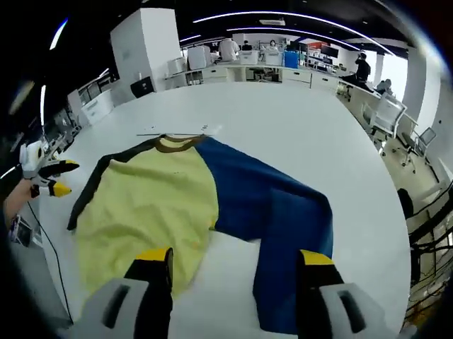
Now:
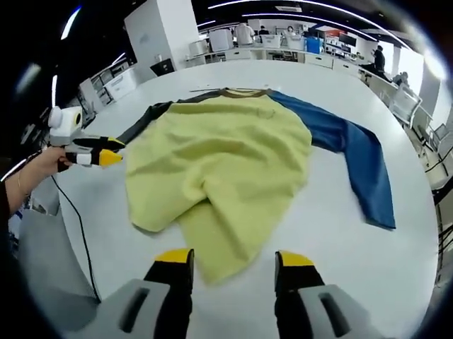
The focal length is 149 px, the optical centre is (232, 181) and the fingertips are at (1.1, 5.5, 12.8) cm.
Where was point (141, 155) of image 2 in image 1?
[85, 221]
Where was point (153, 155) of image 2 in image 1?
[93, 223]
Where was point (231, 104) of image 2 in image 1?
[148, 169]
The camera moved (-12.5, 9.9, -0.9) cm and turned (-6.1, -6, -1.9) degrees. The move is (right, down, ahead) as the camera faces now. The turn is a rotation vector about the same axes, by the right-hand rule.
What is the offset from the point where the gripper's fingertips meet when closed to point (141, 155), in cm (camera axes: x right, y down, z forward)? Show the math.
In image 1: (85, 221)
Lens distortion: too large to triangulate
Depth ≈ 24.8 cm
Right of the camera ≈ -17.6 cm
Down from the camera ≈ -5.1 cm
Offset = (right, down, depth) - fingertips = (-17.6, -5.1, 24.8) - (1.1, 5.5, 12.8) = (-18.7, -10.6, 12.0) cm
If I closed now, would that point be between the fingertips? no
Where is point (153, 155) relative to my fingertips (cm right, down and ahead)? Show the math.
In image 1: (93, 223)
Lens distortion: too large to triangulate
Depth ≈ 23.8 cm
Right of the camera ≈ -14.1 cm
Down from the camera ≈ -4.7 cm
Offset = (right, down, depth) - fingertips = (-14.1, -4.7, 23.8) - (1.1, 5.5, 12.8) = (-15.2, -10.2, 11.0) cm
If I closed now, would that point be between the fingertips? no
